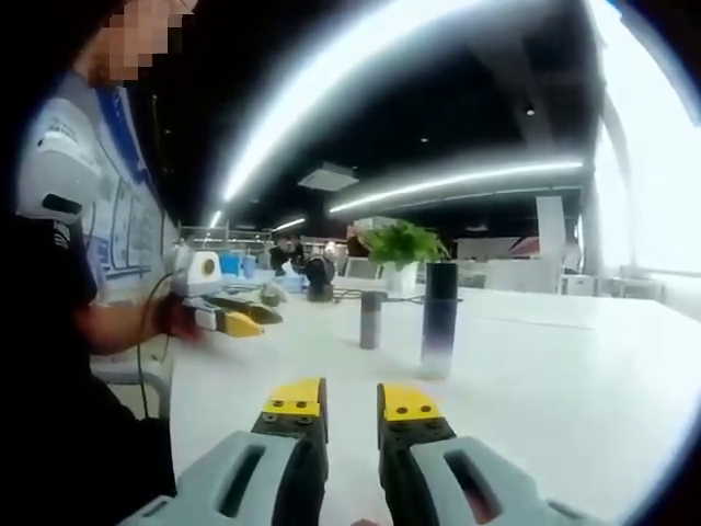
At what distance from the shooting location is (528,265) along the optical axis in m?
1.11

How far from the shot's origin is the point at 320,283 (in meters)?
0.71

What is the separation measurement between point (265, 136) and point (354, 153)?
1.41m

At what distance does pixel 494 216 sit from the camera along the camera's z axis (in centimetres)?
472.6

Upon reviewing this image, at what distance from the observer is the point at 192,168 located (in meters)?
3.03

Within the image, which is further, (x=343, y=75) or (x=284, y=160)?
(x=284, y=160)

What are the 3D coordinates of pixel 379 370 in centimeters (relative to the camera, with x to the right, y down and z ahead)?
(2.1, 11.8, 24.9)

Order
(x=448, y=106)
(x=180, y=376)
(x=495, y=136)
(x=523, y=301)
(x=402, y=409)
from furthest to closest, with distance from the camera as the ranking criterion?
1. (x=495, y=136)
2. (x=448, y=106)
3. (x=523, y=301)
4. (x=180, y=376)
5. (x=402, y=409)

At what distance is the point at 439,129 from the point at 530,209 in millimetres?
3402

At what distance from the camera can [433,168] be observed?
3634mm

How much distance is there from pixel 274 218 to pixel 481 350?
17.652 ft

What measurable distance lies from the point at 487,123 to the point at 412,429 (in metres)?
3.28

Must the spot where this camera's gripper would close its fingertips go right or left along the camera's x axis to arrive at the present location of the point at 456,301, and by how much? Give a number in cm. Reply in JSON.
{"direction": "right", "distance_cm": 8.5}

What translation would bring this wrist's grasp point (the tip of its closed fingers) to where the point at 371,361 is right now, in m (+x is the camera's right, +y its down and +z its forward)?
(0.003, 0.062, 0.152)

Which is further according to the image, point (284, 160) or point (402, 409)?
point (284, 160)

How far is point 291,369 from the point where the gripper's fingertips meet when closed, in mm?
157

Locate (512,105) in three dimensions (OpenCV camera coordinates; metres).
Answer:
(1.741, -1.883, 1.733)

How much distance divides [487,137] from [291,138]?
2.78m

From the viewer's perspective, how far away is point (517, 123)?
2.00 meters

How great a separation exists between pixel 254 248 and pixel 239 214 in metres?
0.90

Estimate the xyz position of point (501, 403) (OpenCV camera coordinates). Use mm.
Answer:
(127, 123, 156)

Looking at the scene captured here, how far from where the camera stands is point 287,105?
209.0cm

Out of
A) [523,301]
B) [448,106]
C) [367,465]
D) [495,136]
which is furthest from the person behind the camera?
[495,136]

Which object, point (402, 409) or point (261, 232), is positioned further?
point (261, 232)

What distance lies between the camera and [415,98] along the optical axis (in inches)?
79.39

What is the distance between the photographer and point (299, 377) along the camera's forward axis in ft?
0.74

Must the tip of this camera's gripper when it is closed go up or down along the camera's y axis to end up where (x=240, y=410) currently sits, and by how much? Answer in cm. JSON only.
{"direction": "down", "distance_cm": 6.2}
